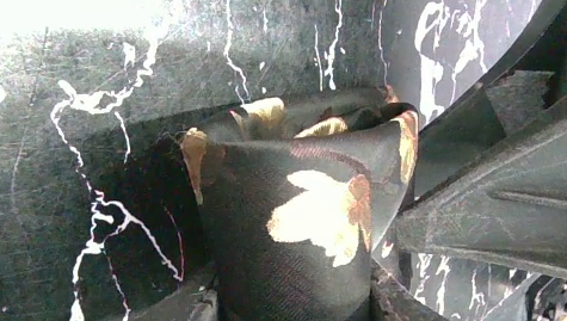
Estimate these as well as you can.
Operator: Estimate the real-world distance between point (x=188, y=203) and point (x=102, y=65).
Robot: 4.7 cm
Operator: Am I right that point (x=421, y=2) is closer to the camera than point (x=188, y=203), or not?
Robot: No
Operator: What depth would a depth sensor at the camera report for point (x=270, y=263)?
Robot: 10.0 cm
Operator: Point (x=285, y=179) from point (x=270, y=263), distance?
Robot: 1.7 cm
Operator: Identify the one closer to the camera: point (x=102, y=65) or point (x=337, y=228).
Robot: Point (x=337, y=228)
Operator: How far is point (x=285, y=179) from where the picture was taken?
Robot: 9.6 cm
Operator: What's the z-distance of point (x=560, y=142) from the camera?
Robot: 14.9 cm
